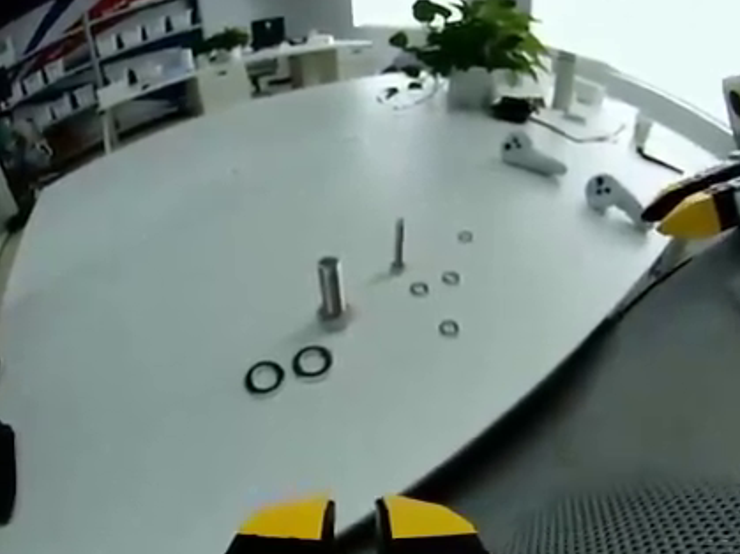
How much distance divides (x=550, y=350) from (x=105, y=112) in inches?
129.05

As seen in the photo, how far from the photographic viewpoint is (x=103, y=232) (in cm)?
53.4

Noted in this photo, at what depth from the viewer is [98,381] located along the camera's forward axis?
29.9cm

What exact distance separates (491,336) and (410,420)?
12.0cm

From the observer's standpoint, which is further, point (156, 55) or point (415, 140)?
point (156, 55)

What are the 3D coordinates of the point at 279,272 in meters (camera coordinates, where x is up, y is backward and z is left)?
(0.006, -0.415, 0.101)

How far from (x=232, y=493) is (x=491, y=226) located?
1.417ft

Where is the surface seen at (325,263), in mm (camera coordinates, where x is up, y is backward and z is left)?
(11, -316, 37)

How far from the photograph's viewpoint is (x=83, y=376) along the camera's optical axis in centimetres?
30.3

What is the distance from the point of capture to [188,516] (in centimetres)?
21.0

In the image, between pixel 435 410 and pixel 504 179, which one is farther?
pixel 504 179

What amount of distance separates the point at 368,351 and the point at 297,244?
189 millimetres

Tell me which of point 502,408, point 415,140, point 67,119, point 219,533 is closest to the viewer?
point 219,533

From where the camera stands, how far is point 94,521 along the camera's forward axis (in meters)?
0.192

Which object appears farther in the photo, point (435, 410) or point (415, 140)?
point (415, 140)

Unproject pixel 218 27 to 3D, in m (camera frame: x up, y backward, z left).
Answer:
(3.546, -4.013, 1.960)

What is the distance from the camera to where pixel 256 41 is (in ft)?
10.478

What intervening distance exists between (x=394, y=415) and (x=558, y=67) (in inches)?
46.94

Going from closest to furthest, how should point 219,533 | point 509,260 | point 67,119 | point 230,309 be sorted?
point 219,533 → point 230,309 → point 509,260 → point 67,119

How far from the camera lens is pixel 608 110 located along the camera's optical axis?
49.97 inches

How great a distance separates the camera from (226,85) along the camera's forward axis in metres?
2.626

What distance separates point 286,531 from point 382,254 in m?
0.371

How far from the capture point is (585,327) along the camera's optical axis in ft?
1.138
